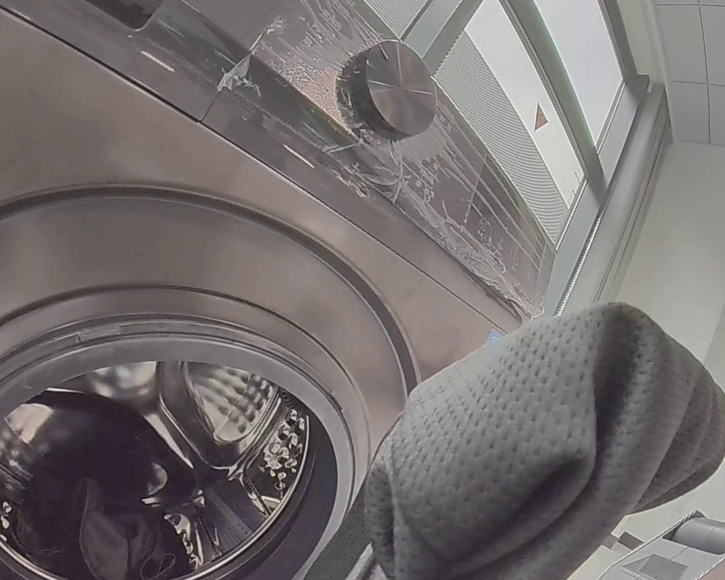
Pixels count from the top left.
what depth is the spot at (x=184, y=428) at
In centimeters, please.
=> 51
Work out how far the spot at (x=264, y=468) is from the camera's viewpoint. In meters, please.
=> 0.57
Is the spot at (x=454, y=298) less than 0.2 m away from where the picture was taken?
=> No
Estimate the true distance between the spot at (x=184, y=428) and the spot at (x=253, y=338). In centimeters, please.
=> 39
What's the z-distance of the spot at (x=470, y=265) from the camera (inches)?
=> 12
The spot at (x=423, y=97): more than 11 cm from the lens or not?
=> Yes
